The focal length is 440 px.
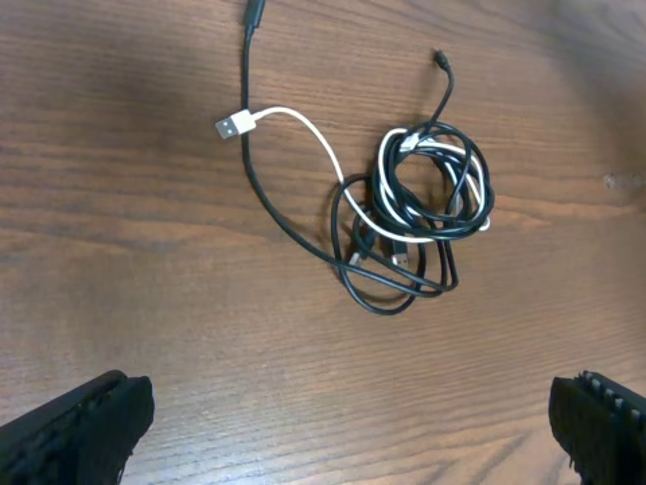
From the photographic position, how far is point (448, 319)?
355 mm

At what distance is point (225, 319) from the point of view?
0.958ft

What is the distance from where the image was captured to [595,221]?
448 mm

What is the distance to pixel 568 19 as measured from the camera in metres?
0.506

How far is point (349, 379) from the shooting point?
314 mm

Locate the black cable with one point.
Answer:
[378,284]

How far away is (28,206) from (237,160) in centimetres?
12.8

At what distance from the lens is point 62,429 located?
0.072 m

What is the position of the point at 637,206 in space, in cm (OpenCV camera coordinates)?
(36.5, -4.2, 48.1)

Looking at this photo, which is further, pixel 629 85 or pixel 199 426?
pixel 629 85

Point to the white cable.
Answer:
(312, 124)

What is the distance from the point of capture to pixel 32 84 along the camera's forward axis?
0.280 m

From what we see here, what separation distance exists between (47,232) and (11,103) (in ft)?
0.270

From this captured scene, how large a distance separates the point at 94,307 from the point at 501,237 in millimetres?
328

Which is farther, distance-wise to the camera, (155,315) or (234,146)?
(234,146)

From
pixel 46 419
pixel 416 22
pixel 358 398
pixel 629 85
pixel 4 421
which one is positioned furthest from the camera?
pixel 629 85

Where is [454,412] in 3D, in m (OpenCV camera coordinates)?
(0.104, 0.135, 0.338)

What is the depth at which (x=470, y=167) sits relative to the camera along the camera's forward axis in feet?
1.156

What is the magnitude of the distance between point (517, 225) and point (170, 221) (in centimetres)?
30.6
